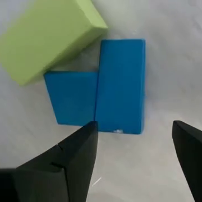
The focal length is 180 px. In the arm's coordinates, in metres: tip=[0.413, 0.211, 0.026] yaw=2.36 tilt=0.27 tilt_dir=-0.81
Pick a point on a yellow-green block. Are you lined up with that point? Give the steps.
Yellow-green block: pixel (48, 44)
Spot straight below the gripper: (140, 128)
Error right in the image ≈ -0.051 m
Error up in the image ≈ 0.050 m
Image right, in the arm's axes = (cos(yaw), sin(yaw)) = (cos(2.36), sin(2.36)) = (-0.710, 0.704)
Image up, in the arm's axes = (-sin(yaw), cos(yaw)) = (-0.704, -0.710)
Move = error right · image right + error up · image up = -0.051 · (-0.710, 0.704) + 0.050 · (-0.704, -0.710) = (0.001, -0.071) m
New position = tip + move = (0.413, 0.211) + (0.001, -0.071) = (0.414, 0.140) m
Distance to move = √(0.001² + (-0.071)²) = 0.071 m
Lined up (within 0.02 m)? 0.071 ≥ 0.02, so no
